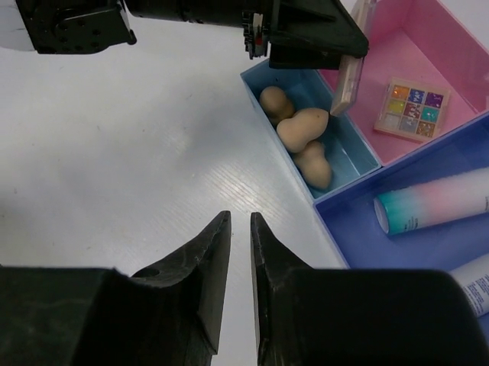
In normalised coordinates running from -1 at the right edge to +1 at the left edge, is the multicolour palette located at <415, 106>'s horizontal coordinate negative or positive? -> negative
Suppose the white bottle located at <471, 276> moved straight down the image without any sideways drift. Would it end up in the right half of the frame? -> yes
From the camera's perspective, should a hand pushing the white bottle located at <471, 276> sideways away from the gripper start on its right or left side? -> left
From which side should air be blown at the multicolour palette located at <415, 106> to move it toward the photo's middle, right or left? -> right
